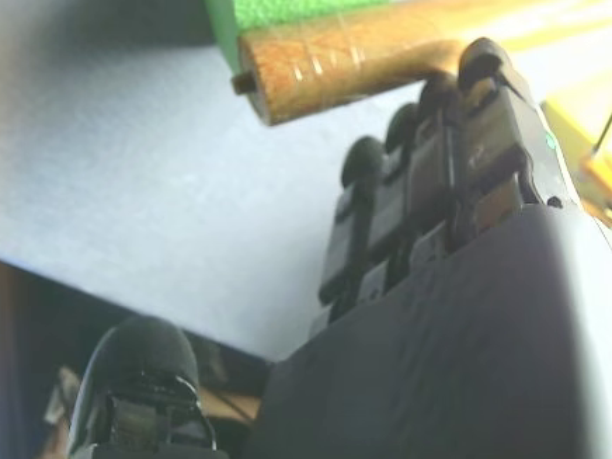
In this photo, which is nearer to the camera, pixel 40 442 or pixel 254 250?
pixel 254 250

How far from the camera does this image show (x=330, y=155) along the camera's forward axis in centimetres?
29.3

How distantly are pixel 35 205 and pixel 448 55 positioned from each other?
0.207 m

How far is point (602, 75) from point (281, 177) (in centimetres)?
27.2

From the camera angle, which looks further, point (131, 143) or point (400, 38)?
point (131, 143)

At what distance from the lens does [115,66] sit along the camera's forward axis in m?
0.208

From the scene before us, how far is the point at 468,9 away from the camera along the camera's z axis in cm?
15.2

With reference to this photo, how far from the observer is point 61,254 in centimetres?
27.4

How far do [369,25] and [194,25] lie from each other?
9.4 cm

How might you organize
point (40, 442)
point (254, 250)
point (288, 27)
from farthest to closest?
point (40, 442), point (254, 250), point (288, 27)

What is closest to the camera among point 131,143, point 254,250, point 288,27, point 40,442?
point 288,27

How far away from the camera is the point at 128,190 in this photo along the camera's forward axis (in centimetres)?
25.9

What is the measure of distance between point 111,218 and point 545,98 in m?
0.304

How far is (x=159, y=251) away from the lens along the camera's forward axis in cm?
30.2

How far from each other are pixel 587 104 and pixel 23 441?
0.551m

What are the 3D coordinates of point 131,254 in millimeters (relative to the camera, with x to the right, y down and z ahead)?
(-102, 15, 295)

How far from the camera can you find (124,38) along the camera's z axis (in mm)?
200

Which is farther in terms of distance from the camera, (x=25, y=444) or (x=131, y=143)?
(x=25, y=444)

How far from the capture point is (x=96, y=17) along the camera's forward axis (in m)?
0.191

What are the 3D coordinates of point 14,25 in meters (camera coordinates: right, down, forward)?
(-0.106, -0.075, 0.184)

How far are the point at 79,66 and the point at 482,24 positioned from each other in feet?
0.528

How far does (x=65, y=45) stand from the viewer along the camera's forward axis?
195 mm

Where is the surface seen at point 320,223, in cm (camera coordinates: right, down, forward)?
(1.1, -0.4, 34.3)
